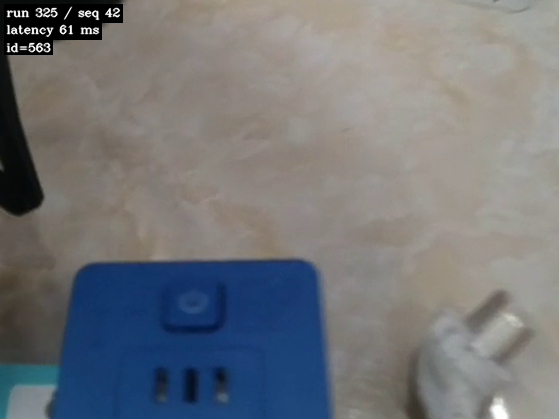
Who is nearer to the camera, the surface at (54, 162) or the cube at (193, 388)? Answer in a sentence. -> The nearer one is the cube at (193, 388).
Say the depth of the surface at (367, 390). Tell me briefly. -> 0.218 m.
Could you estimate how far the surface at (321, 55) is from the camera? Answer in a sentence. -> The depth is 0.325 m.
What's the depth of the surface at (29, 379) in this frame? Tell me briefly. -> 0.188 m, roughly.
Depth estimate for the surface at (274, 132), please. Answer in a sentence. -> It's 0.291 m away.
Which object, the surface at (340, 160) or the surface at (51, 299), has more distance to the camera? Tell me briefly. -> The surface at (340, 160), by depth.
